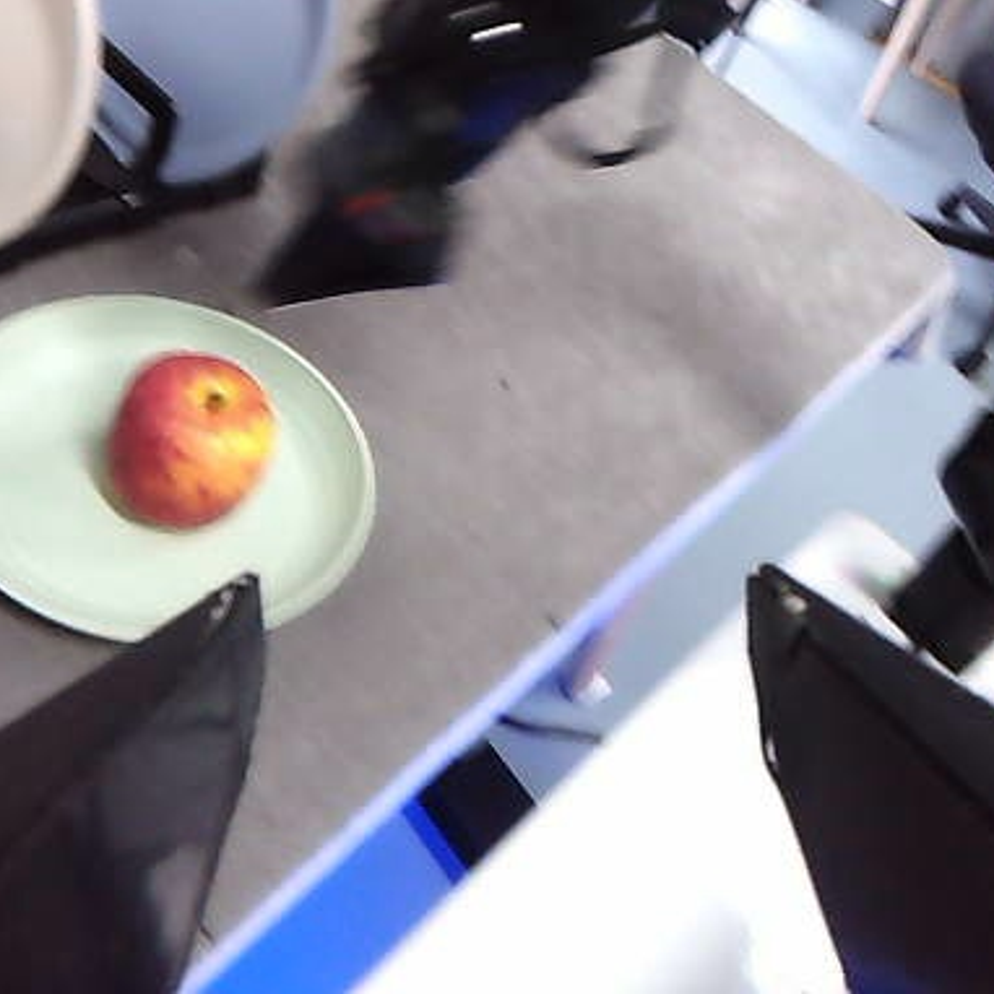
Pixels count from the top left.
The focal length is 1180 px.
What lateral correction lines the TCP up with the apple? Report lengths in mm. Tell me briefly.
I'd say 136 millimetres to the left.
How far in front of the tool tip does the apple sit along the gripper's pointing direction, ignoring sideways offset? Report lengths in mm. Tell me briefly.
359 millimetres in the pointing direction.
